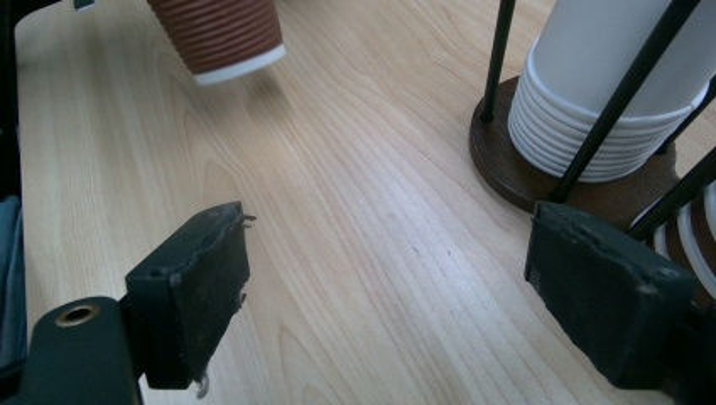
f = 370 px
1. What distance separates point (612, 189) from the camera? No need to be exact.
19 cm
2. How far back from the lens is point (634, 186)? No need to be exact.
19 cm
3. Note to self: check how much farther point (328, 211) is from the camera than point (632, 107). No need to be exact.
7 cm
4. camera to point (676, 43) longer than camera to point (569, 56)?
no
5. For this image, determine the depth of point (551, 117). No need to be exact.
17 cm
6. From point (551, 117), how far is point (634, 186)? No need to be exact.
6 cm
